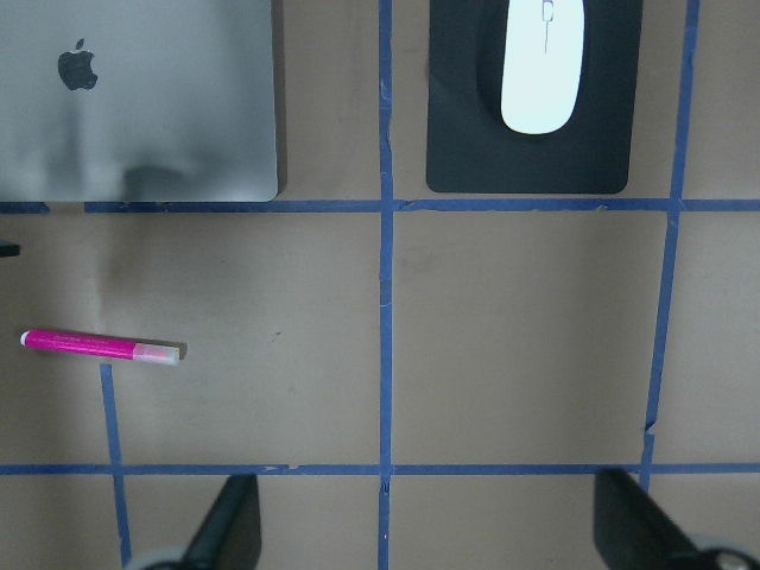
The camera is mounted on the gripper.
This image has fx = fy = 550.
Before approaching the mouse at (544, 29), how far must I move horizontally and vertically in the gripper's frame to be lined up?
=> 0.107 metres to the right; 0.218 metres up
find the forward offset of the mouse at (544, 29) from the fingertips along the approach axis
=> 0.274 metres
